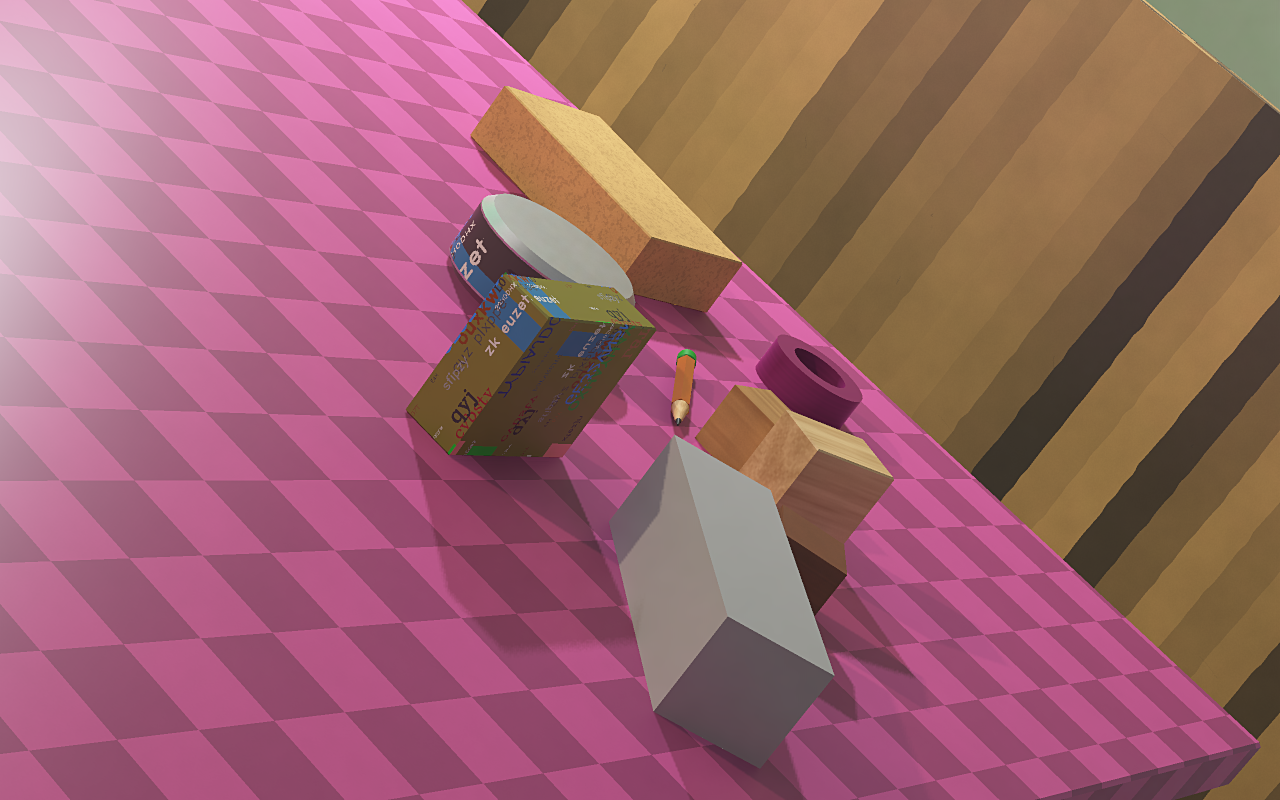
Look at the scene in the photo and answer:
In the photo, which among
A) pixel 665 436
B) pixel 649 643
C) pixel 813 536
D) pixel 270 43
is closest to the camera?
pixel 649 643

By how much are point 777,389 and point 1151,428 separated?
0.409 metres

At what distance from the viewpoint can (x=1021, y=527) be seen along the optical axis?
1567 mm

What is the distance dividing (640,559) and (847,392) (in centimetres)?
36.7

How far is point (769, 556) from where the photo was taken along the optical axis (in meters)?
1.139

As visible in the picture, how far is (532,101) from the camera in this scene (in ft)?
5.021

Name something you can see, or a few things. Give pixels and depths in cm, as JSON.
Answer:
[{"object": "block", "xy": [718, 603], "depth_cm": 107.2}, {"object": "pencil", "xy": [683, 384], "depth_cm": 138.1}]

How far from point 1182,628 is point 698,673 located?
0.797 meters

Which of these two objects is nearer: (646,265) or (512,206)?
(512,206)

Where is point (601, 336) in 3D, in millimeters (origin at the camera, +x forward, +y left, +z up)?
(1177, 15, 25)

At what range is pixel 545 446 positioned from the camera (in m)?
1.210

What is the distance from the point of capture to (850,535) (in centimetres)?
133.1

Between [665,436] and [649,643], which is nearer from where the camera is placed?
[649,643]

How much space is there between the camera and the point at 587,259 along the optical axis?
1356 millimetres

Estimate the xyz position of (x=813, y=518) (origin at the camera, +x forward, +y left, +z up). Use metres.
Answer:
(1.313, -0.077, -0.053)

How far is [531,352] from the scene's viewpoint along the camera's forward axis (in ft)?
3.753

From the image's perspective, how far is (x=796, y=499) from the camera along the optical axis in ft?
4.267

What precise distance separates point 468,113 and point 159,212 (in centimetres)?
40.9
